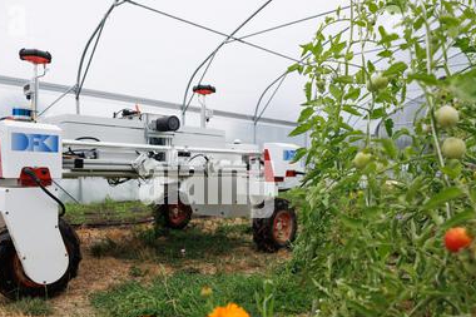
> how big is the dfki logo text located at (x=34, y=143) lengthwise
0.2 m.
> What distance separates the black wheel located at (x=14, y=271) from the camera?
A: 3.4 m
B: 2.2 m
B
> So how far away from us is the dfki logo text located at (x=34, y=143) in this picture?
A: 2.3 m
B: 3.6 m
A
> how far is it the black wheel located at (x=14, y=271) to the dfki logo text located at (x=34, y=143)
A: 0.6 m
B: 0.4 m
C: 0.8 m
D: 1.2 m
A
